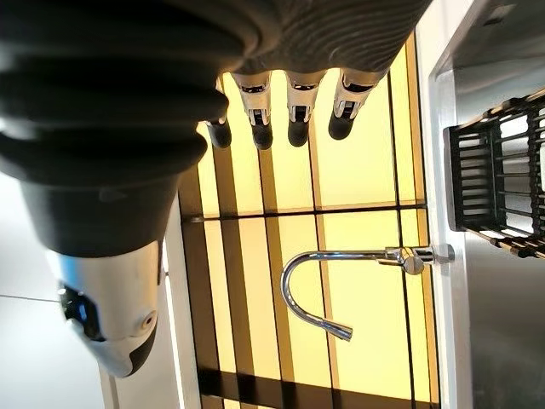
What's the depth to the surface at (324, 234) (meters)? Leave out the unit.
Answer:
0.782
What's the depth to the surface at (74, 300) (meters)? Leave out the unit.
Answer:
0.089
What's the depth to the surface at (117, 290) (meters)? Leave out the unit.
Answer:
0.090
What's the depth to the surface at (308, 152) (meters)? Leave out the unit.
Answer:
0.762
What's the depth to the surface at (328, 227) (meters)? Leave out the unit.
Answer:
0.777
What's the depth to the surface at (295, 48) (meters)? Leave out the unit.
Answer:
0.100
